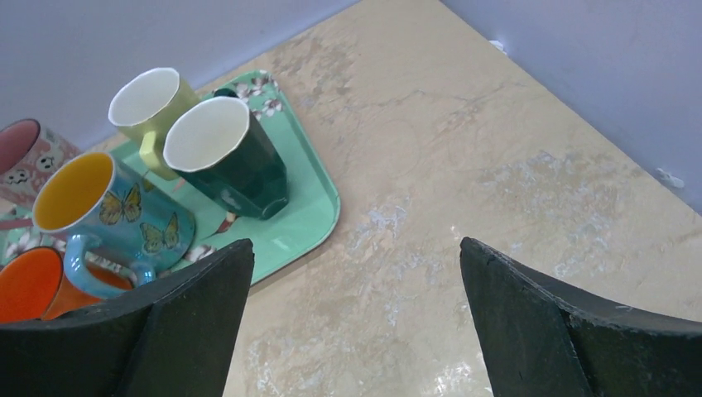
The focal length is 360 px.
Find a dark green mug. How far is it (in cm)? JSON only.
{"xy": [220, 153], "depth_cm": 29.3}
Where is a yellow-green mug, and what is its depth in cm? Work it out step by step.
Position in the image: (156, 97)
Endpoints: (136, 143), (196, 94)
Size in pixels = sqrt((196 - 136)^2 + (143 - 94)^2) = 77 px
Real size ≈ 7.7 cm
Depth = focal length * real size / size in pixels = 360 * 7.7 / 77 = 36.0 cm
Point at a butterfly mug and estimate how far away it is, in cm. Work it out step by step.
Position in the image: (103, 208)
Endpoints: (69, 280), (143, 179)
Size in pixels = sqrt((143 - 69)^2 + (280 - 179)^2) = 125 px
Real size ≈ 10.4 cm
Depth = focal length * real size / size in pixels = 360 * 10.4 / 125 = 30.0 cm
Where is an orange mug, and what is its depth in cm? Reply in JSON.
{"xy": [30, 275], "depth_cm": 33.2}
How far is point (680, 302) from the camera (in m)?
0.26
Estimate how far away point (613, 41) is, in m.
0.30
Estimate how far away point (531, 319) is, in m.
0.09
